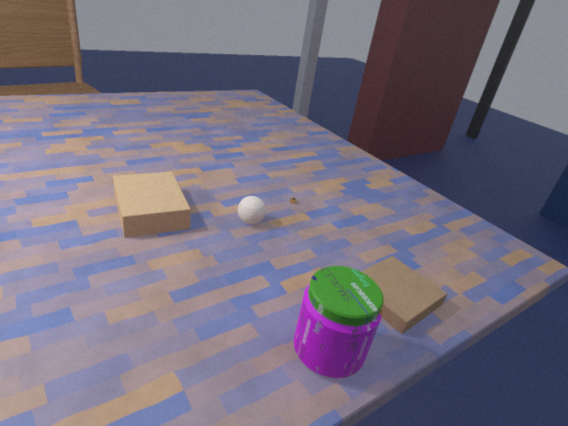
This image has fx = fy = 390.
Distance of the spot at (400, 324) from camera < 100 centimeters?

yes

Distance of the box located at (150, 203) relative to the spot at (400, 324)? Give it in cm.

about 40.2 centimeters

What's the distance to the box located at (150, 203) from the camera position? Give it in cm.

about 60.6 centimeters

From where this photo was taken, how far away is the ball located at (251, 209)? Give it in cm.

about 63.8 centimeters

How far does the spot at (373, 277) lie from the point of view of this shot? Give it in cm.

about 55.7 centimeters

Distance of the jar located at (337, 321) from the lens? Give it in cm.

about 38.8 centimeters

Range to the spot at (375, 278)? Give it in cm.

about 55.6 centimeters

Tell me by how much the spot at (122, 188) is farther from the camera than the spot at (437, 353). Give it in cm.

about 14.8 centimeters

